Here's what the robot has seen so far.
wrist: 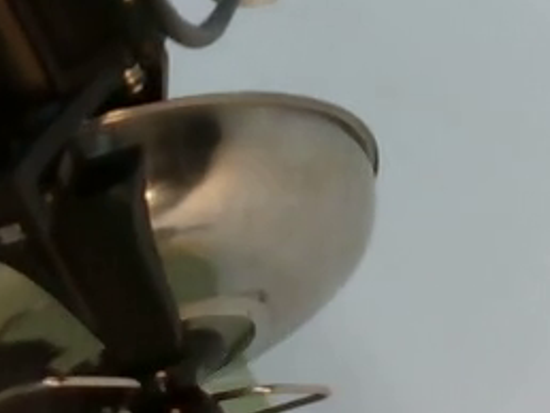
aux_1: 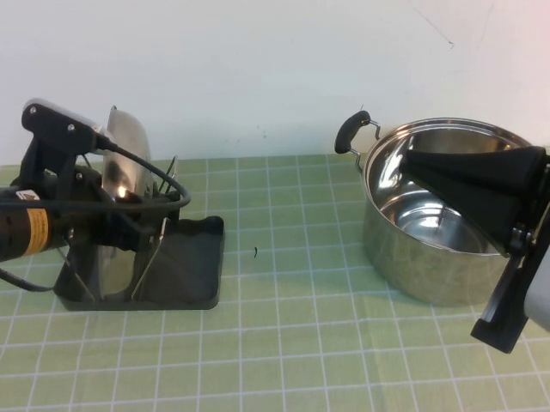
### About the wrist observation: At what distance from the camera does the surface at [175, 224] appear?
Roughly 42.9 cm.

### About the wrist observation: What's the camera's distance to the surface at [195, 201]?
Roughly 43.0 cm.

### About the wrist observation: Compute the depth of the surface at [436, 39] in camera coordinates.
Roughly 71.0 cm.

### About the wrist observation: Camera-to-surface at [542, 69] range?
Roughly 65.9 cm.

